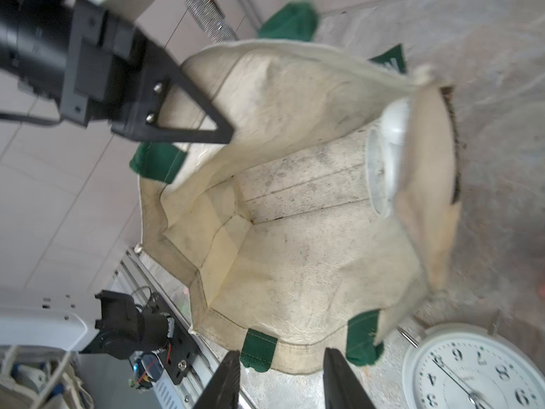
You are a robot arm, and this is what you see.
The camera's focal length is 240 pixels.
Tell me whether the jaws would still fall short of the white alarm clock at (x=471, y=380) once pushed 20 cm along their axis. no
In which lateral direction, left or right, does the canvas bag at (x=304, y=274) sit relative to the gripper? right
Do I correct left or right to get aligned with the white alarm clock at (x=471, y=380)? right
Tell me how much farther the gripper must advance to line up with the canvas bag. Measure in cm. 22.8
For alignment with the white alarm clock at (x=471, y=380), how much vertical motion in the tool frame does the gripper need? Measure in cm. Count up as positive. -12.4
